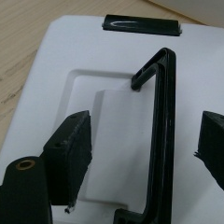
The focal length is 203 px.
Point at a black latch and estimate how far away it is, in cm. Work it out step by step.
Location: (142, 24)
Endpoints: (104, 22), (179, 28)
Size in pixels = √((179 - 104)² + (28 - 22)²) = 75 px
Real size ≈ 6.8 cm
Depth = focal length × real size / size in pixels = 203 × 6.8 / 75 = 18.4 cm
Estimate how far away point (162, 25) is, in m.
0.181
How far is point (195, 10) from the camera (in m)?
0.206
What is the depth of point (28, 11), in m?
0.231
